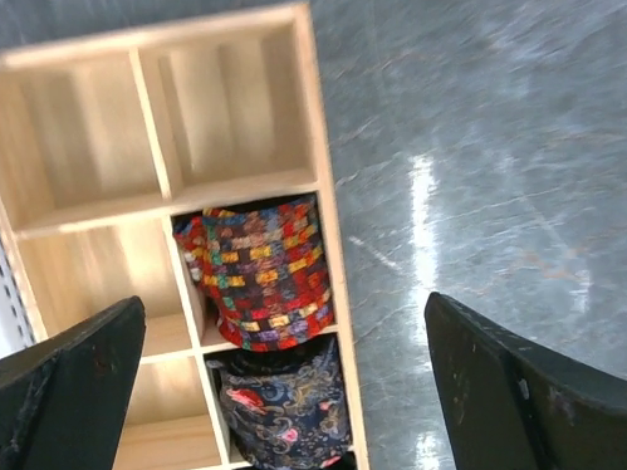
Estimate the camera's range to point (117, 375). Answer in inches. Answer in a sentence. From the lens, point (117, 375) is about 4.8 inches away.
Report the depth value at point (216, 82). Answer in inches. Answer in a sentence. Along the camera's viewing axis, point (216, 82) is 10.4 inches out.
Which one is more in the foreground, point (285, 277) or point (498, 141)? Answer in a sentence. Of the two, point (285, 277) and point (498, 141), the one nearest the camera is point (285, 277).
Depth estimate for point (58, 83), please. Answer in inches. Answer in a sentence. The depth at point (58, 83) is 10.1 inches.
For this image, is point (446, 54) less than 6 inches away from the camera? (Y/N) N
Need depth of point (319, 347) from the camera. Answer in inches. Answer in a sentence. The camera sees point (319, 347) at a depth of 9.8 inches.
